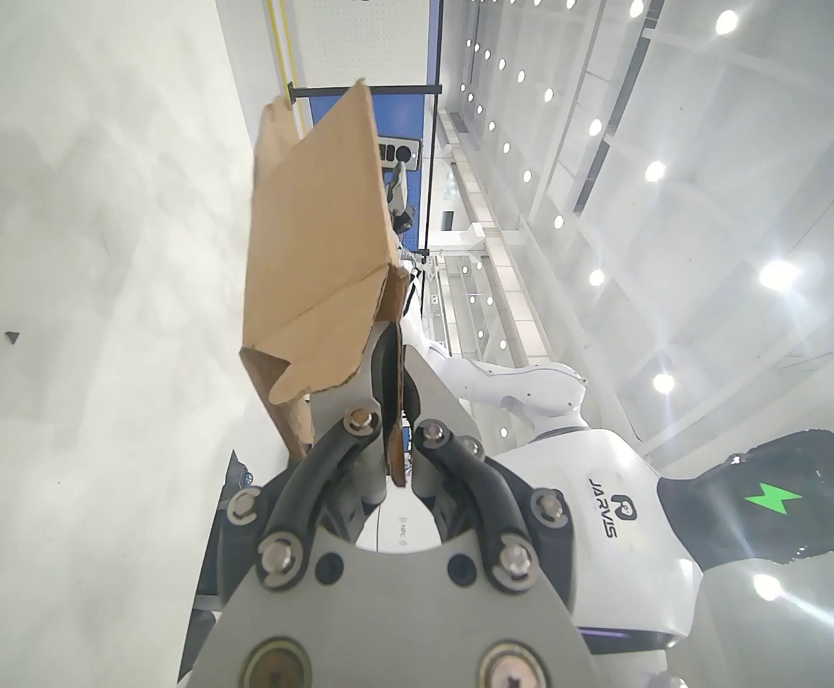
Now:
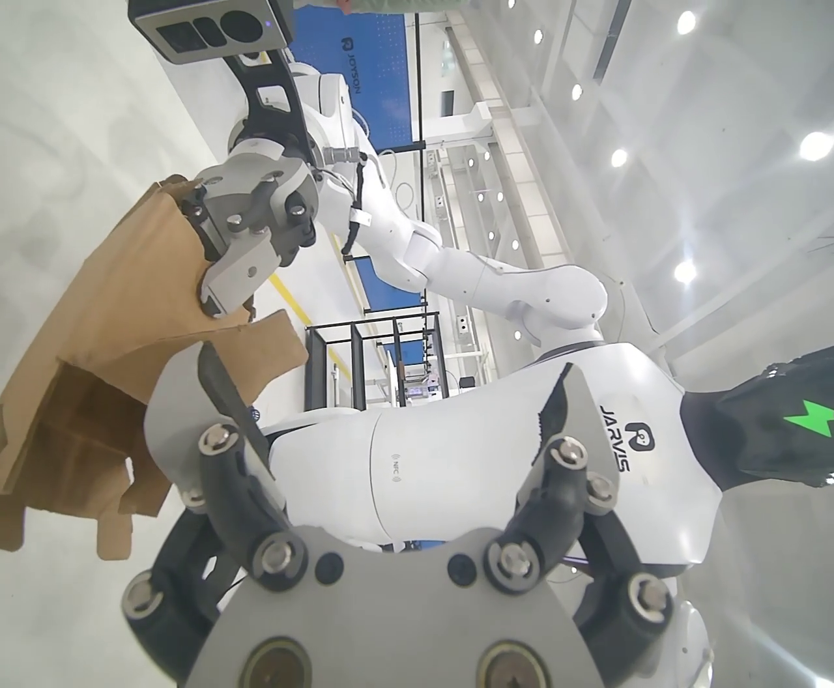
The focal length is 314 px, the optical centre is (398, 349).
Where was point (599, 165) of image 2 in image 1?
[579, 283]
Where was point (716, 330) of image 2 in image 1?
[696, 440]
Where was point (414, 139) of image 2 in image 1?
[420, 247]
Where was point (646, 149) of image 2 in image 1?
[621, 272]
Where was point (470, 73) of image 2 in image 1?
[468, 199]
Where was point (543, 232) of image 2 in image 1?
[529, 335]
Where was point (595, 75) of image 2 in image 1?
[575, 210]
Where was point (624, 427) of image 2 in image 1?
[610, 498]
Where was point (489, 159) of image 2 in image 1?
[481, 269]
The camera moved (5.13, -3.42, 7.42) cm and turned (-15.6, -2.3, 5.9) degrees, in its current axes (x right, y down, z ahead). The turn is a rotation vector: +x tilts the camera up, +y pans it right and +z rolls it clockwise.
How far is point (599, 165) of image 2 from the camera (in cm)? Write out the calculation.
Same point in image 1: (579, 283)
Lens distortion: too large to triangulate
Depth: about 426.3 cm
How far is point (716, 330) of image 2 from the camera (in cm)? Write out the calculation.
Same point in image 1: (696, 440)
Lens distortion: too large to triangulate
Depth: about 329.5 cm
